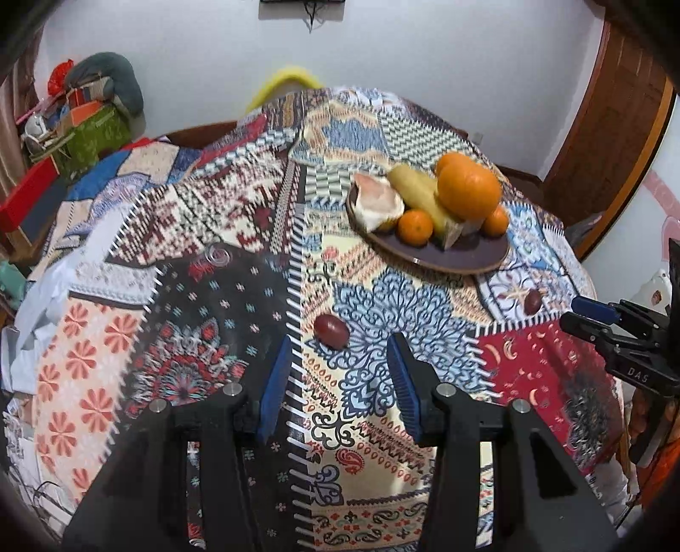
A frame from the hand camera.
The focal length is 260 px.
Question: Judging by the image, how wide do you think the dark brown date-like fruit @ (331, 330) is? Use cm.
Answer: approximately 2.6 cm

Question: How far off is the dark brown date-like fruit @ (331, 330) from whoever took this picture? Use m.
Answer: approximately 0.173 m

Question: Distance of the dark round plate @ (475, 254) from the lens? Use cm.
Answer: approximately 25.5 cm

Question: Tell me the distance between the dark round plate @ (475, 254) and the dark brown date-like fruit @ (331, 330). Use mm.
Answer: approximately 182 mm

